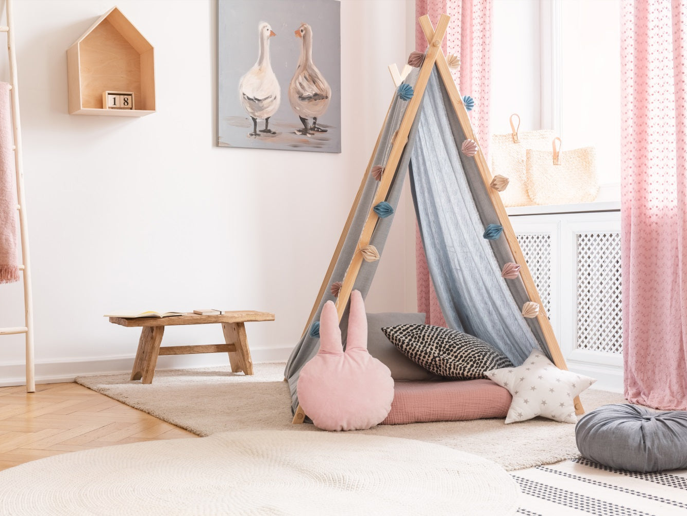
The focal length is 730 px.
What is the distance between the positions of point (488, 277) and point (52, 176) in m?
2.03

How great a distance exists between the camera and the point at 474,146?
250 centimetres

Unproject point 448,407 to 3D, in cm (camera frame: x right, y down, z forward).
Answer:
(34, 48, 236)

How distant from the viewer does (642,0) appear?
2764mm

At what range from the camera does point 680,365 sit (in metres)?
2.62

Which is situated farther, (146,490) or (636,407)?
(636,407)

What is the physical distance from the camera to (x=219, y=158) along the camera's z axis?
373cm

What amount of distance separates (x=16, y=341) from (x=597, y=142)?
286 cm

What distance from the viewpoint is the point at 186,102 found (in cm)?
366

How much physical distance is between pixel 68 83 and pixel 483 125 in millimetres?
1952

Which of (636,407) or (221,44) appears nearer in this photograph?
(636,407)

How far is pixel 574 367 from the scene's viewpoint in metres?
3.20

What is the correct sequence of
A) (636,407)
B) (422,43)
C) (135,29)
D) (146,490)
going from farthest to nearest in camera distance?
(422,43), (135,29), (636,407), (146,490)

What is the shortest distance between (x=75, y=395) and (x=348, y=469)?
1.64 metres

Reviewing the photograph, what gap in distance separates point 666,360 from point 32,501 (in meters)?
2.16

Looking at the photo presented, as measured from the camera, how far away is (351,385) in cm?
220

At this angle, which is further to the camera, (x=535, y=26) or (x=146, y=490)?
(x=535, y=26)

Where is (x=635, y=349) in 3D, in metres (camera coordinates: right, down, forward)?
(1.11, 0.35, 2.75)

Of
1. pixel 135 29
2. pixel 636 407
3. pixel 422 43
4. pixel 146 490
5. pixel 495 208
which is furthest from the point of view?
pixel 422 43

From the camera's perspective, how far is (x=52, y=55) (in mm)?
3354

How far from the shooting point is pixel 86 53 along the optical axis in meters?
3.41

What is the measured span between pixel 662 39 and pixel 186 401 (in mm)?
2233

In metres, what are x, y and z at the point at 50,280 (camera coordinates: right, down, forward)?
(-1.34, 0.10, 3.36)
